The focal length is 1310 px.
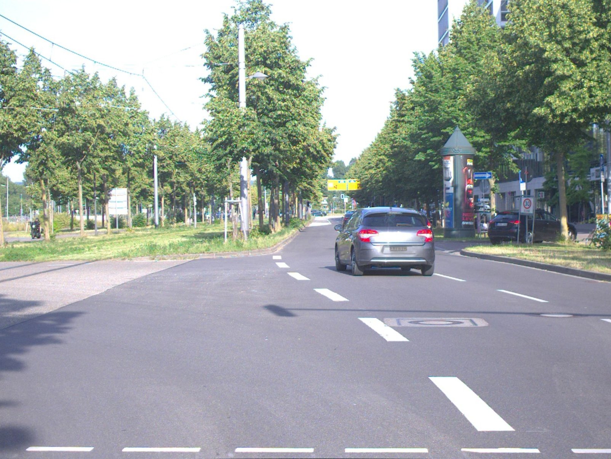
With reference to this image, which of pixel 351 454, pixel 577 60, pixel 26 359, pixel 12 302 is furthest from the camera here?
pixel 577 60

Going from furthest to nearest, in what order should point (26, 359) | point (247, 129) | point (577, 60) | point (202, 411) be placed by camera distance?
point (247, 129)
point (577, 60)
point (26, 359)
point (202, 411)

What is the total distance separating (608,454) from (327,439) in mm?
1791

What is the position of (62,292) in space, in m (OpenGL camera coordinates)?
(-4.23, -1.08, -22.83)

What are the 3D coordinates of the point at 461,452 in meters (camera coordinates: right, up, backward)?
(0.98, -1.40, -8.26)

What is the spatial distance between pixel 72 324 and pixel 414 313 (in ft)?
15.7

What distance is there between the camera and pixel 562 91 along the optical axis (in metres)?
37.0

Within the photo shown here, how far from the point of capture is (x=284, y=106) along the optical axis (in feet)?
187

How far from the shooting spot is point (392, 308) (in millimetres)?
19283

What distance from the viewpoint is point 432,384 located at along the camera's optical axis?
433 inches

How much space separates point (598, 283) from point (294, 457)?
18.9 m

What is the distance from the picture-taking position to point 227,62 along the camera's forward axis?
5748 centimetres

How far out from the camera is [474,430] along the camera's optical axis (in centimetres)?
896

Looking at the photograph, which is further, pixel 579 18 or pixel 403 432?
pixel 579 18

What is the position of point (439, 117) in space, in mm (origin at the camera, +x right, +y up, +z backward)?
(6761, 5614, -65965)

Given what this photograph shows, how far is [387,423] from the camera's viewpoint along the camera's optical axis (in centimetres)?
924

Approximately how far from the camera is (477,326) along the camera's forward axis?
54.6 feet

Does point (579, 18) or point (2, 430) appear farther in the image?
point (579, 18)

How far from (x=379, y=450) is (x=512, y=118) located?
40.2 metres

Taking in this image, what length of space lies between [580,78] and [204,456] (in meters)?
30.2

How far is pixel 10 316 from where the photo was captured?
17901mm

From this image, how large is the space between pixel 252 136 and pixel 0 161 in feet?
48.2

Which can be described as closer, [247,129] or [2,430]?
[2,430]
